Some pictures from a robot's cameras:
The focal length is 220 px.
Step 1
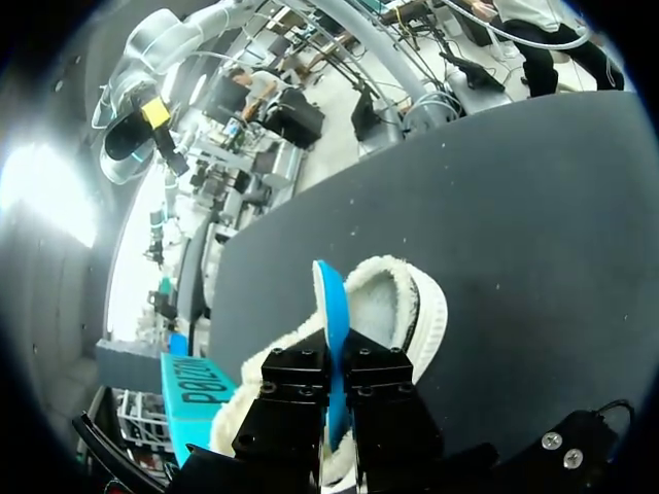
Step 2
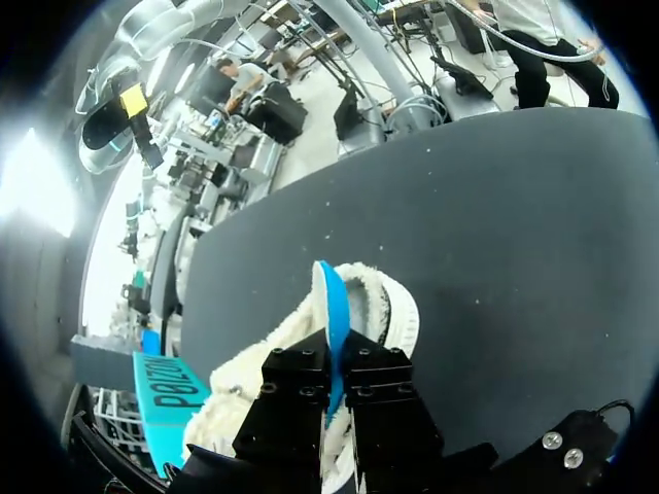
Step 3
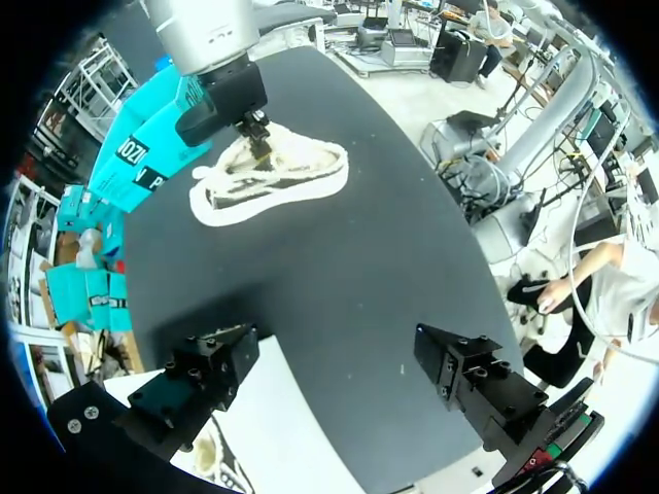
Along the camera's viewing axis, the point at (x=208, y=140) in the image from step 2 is 189.8 cm out.
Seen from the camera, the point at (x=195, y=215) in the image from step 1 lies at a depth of 381.0 cm.
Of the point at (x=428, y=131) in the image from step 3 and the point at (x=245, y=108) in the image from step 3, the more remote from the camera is the point at (x=428, y=131) in the image from step 3.
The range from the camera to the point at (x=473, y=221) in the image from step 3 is 95.7 cm.
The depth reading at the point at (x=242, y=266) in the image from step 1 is 46.5 cm.
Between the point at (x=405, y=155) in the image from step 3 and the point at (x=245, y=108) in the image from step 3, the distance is 27.4 cm.
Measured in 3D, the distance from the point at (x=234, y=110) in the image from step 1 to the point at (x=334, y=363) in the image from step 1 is 239.8 cm.
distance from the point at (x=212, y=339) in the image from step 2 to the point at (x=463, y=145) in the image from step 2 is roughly 47.9 cm
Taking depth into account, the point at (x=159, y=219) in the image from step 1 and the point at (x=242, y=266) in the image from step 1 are 107.3 cm apart.
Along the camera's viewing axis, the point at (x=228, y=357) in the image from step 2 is 29.3 cm out.
